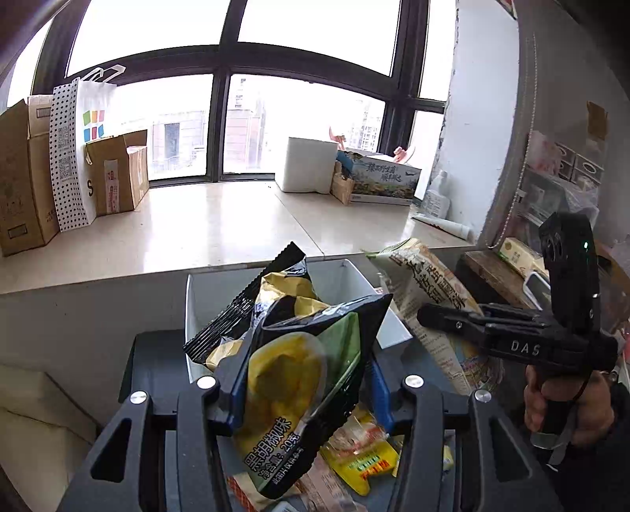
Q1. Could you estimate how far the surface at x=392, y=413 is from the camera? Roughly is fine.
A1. I'd say 7 centimetres.

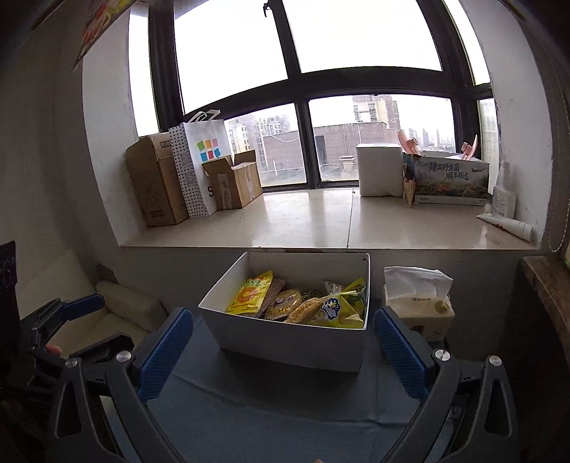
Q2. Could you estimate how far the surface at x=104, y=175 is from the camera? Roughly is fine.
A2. I'd say 67 centimetres.

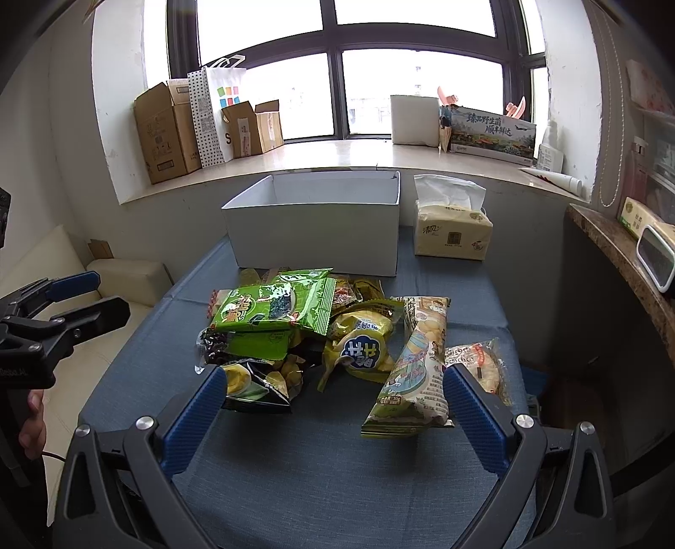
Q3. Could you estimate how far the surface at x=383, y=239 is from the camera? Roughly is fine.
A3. I'd say 37 centimetres.

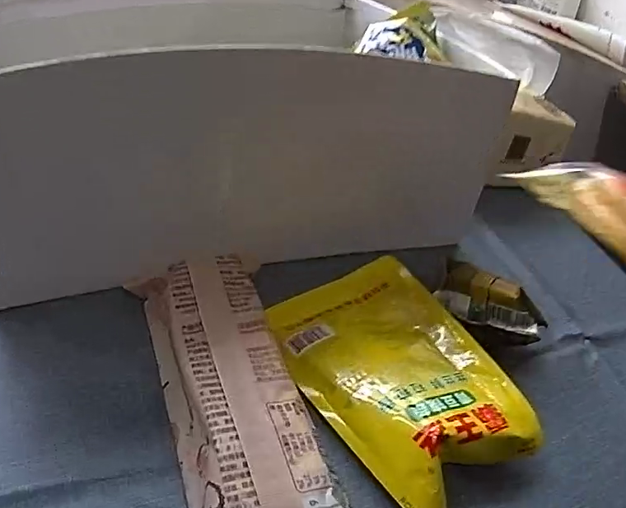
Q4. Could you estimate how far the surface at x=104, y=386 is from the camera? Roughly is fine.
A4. I'd say 19 centimetres.

